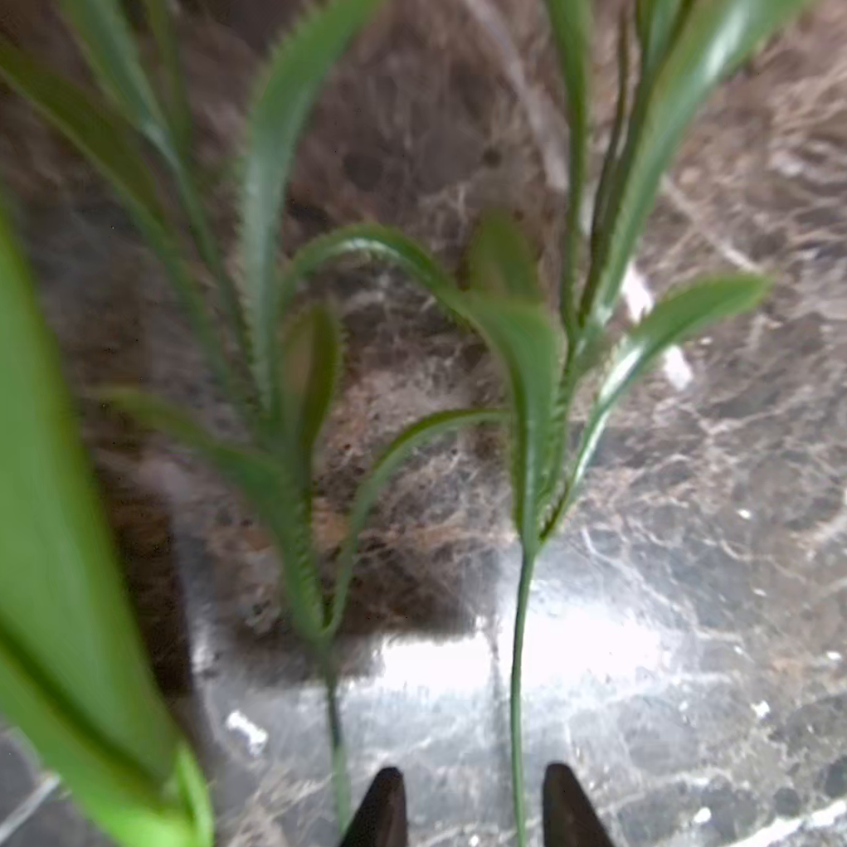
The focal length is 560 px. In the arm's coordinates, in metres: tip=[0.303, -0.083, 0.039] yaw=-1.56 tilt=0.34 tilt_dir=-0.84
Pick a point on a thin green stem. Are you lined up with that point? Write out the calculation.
Thin green stem: at (516, 685)
Going straight down, the gripper lands at: (440, 703)
Offset right in the image ≈ 0.017 m
Offset up in the image ≈ 0.001 m
Image right, in the arm's axes = (cos(yaw), sin(yaw)) = (cos(-1.56), sin(-1.56)) = (0.011, -1.000)
Image up, in the arm's axes = (-sin(yaw), cos(yaw)) = (1.000, 0.011)
Move = offset right × image right + offset up × image up = 0.017 × (0.011, -1.000) + 0.001 × (1.000, 0.011) = (0.001, -0.017) m
Target = tip + move = (0.303, -0.083) + (0.001, -0.017) = (0.304, -0.100) m
Distance to move = √(0.001² + (-0.017)²) = 0.017 m
Lined up (within 0.02 m)? 0.017 < 0.02, so yes
